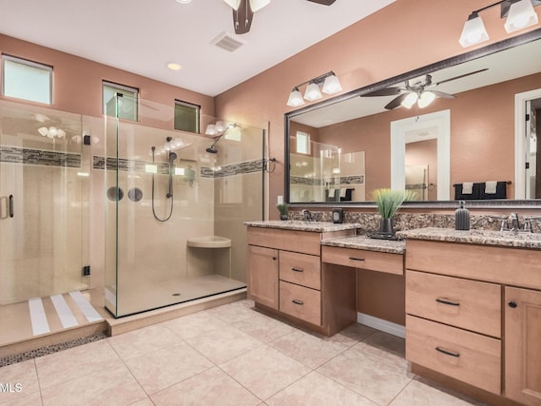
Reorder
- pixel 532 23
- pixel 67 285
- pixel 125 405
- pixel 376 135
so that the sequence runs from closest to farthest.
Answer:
pixel 125 405, pixel 532 23, pixel 376 135, pixel 67 285

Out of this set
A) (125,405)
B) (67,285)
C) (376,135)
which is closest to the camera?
(125,405)

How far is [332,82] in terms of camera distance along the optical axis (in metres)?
2.58

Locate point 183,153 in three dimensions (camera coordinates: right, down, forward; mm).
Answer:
(-1127, -633, 3516)

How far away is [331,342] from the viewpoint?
2206 millimetres

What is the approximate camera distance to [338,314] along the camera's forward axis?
2.39 metres

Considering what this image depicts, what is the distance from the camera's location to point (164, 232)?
11.3 feet

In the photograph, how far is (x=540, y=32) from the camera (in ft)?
5.63

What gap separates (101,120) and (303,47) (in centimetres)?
248

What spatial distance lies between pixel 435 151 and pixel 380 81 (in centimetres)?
78

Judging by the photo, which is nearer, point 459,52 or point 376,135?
point 459,52

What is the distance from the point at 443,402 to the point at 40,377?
7.85 ft

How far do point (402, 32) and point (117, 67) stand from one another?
10.3 feet

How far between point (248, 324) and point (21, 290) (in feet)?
7.82

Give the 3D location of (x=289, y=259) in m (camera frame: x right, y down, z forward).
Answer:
(0.16, 0.49, 2.45)

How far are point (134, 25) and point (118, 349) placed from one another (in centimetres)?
283

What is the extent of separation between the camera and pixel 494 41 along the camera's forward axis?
6.17ft

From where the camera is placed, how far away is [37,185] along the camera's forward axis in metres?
2.88

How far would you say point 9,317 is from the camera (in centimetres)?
233

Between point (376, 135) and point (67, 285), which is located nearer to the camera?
point (376, 135)

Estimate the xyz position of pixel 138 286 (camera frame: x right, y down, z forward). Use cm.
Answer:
(-144, 91, 295)

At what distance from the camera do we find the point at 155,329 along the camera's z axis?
7.82 ft

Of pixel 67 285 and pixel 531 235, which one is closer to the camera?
pixel 531 235
